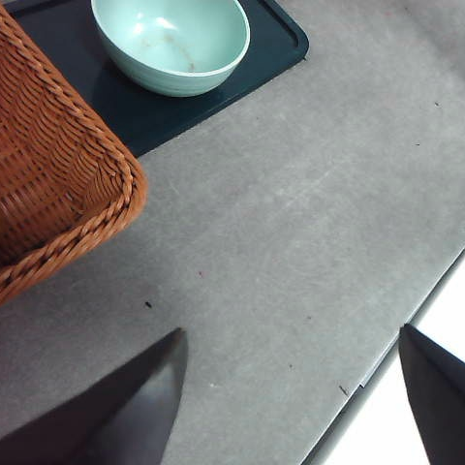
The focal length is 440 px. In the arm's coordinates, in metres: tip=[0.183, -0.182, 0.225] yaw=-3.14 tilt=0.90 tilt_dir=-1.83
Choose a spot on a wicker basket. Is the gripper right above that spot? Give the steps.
Wicker basket: pixel (69, 186)
Where the gripper would land: (203, 417)
Error right in the picture ~ -0.110 m
Error up in the picture ~ 0.142 m
Picture right, in the arm's axes = (cos(yaw), sin(yaw)) = (cos(-3.14), sin(-3.14)) = (-1.000, -0.002)
Picture up, in the arm's axes = (-sin(yaw), cos(yaw)) = (0.002, -1.000)
Move = error right * picture right + error up * picture up = -0.110 * (-1.000, -0.002) + 0.142 * (0.002, -1.000) = (0.110, -0.142) m
Target = tip + move = (0.183, -0.182) + (0.110, -0.142) = (0.293, -0.324) m
Distance to move = sqrt(0.110**2 + (-0.142)**2) = 0.180 m
Lined up (within 0.02 m)? 0.180 >= 0.02, so no
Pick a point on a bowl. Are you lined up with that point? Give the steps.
Bowl: pixel (178, 47)
Where the gripper would land: (203, 417)
Error right in the picture ~ -0.056 m
Error up in the picture ~ 0.309 m
Picture right, in the arm's axes = (cos(yaw), sin(yaw)) = (cos(-3.14), sin(-3.14)) = (-1.000, -0.002)
Picture up, in the arm's axes = (-sin(yaw), cos(yaw)) = (0.002, -1.000)
Move = error right * picture right + error up * picture up = -0.056 * (-1.000, -0.002) + 0.309 * (0.002, -1.000) = (0.057, -0.309) m
Target = tip + move = (0.183, -0.182) + (0.057, -0.309) = (0.240, -0.491) m
Distance to move = sqrt(0.057**2 + (-0.309)**2) = 0.314 m
Lined up (within 0.02 m)? 0.314 >= 0.02, so no
